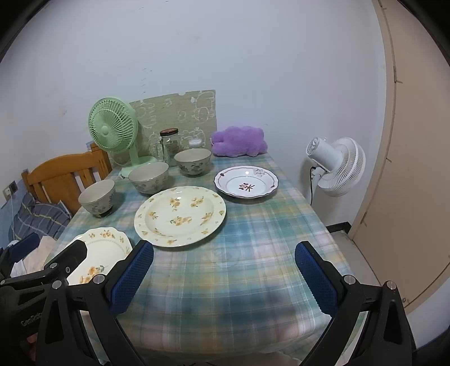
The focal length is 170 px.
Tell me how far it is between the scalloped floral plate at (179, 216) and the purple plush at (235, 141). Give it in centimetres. I get 40.6 centimetres.
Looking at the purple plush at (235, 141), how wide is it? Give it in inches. 4.7 inches wide.
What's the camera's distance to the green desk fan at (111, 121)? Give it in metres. Close to 0.447 metres.
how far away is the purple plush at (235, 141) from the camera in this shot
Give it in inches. Its depth is about 26.3 inches.
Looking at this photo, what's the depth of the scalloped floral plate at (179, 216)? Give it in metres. The depth is 0.393 metres.
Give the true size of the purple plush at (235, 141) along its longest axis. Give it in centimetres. I'd guess 21.5 centimetres.
